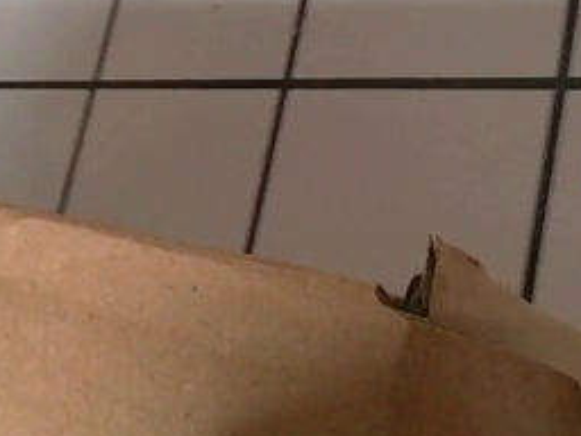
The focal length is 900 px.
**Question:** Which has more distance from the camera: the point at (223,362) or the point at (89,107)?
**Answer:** The point at (89,107)

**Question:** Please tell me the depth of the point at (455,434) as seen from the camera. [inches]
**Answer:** 3.3 inches

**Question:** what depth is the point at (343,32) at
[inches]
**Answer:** 12.0 inches

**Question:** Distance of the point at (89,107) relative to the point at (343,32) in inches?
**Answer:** 4.9 inches

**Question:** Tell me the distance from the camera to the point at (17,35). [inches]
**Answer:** 16.3 inches

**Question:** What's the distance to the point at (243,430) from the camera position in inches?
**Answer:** 3.5 inches

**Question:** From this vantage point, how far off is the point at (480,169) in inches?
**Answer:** 10.4 inches

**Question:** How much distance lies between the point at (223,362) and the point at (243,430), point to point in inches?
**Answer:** 0.3 inches

